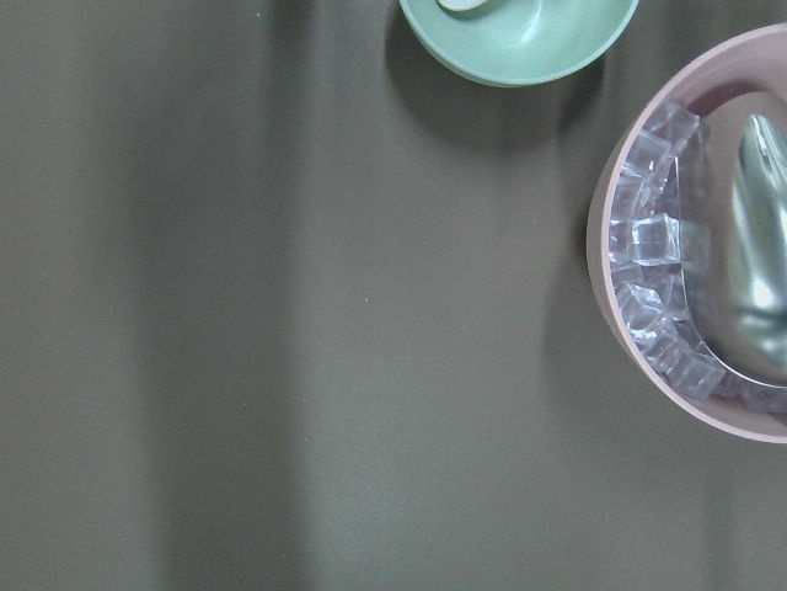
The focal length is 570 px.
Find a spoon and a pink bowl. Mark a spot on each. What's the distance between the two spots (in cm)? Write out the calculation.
Spoon: pixel (733, 187), depth ≈ 28.6 cm
Pink bowl: pixel (750, 62), depth ≈ 28.0 cm
Difference across the image ≈ 6.1 cm
Depth difference = 28.6 - 28.0 = 0.6 cm
Total distance = √(difference across the image² + depth difference²) = √(6.1² + 0.6²) = 6.1 cm
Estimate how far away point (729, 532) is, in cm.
37.3
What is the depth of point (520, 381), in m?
0.360
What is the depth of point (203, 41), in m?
0.338
